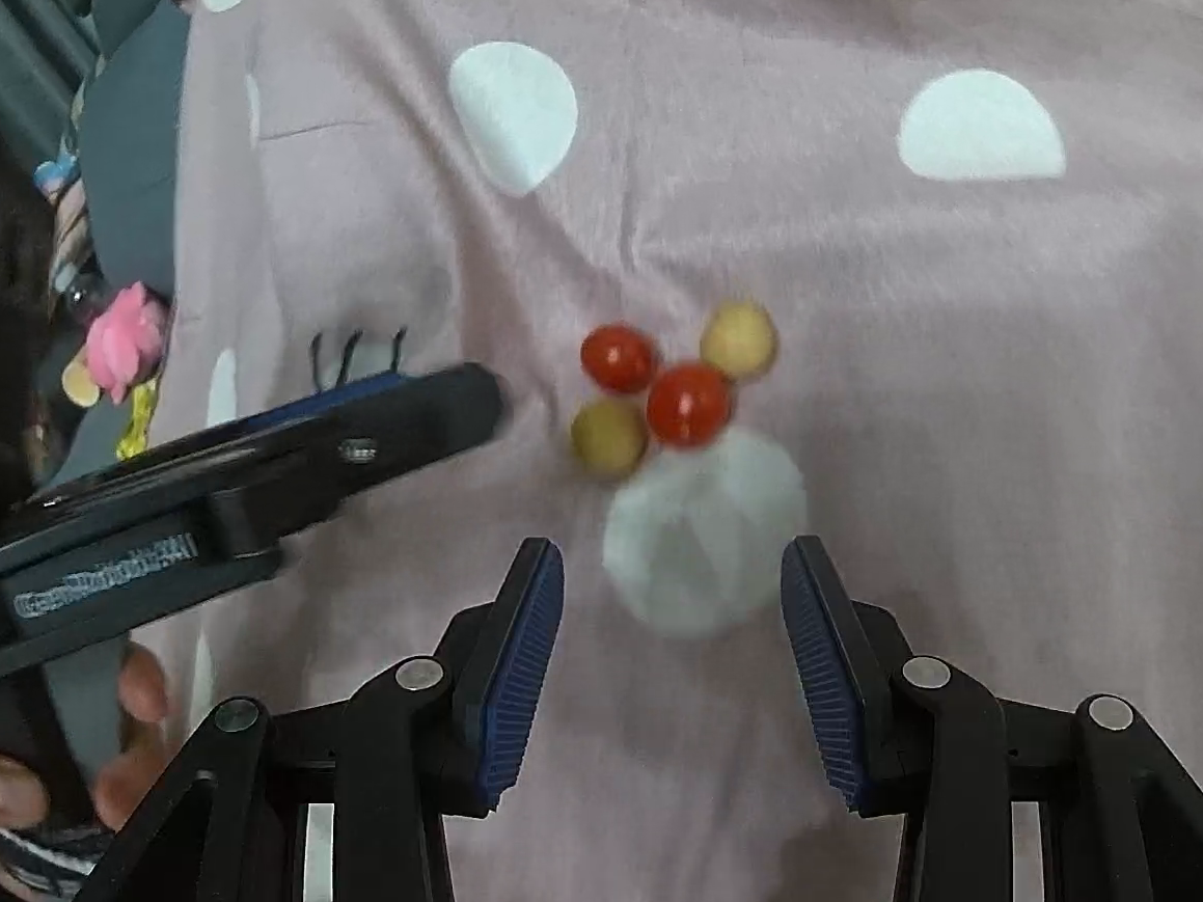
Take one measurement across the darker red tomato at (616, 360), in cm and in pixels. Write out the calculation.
Real span: about 2.5 cm
Edges: (595, 382), (643, 334)
Span in the image = sqrt((643 - 595)^2 + (382 - 334)^2) = 68 px
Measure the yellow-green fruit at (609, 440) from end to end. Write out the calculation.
Real span: about 2.8 cm
Edges: (609, 399), (609, 479)
Span in the image = 479 - 399 = 80 px
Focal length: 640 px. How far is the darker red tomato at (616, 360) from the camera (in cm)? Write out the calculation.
Depth = focal length * real span / span in the image = 640 * 2.5 / 68 = 23.5 cm
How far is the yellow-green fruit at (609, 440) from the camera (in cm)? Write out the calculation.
Depth = focal length * real span / span in the image = 640 * 2.8 / 80 = 22.4 cm
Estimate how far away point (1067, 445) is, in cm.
15.4
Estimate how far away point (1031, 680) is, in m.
0.129
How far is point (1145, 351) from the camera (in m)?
0.147
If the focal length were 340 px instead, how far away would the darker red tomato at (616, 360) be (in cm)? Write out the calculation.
Depth = focal length * real span / span in the image = 340 * 2.5 / 68 = 12.5 cm
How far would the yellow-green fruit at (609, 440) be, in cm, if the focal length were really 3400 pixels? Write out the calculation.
Depth = focal length * real span / span in the image = 3400 * 2.8 / 80 = 119.0 cm
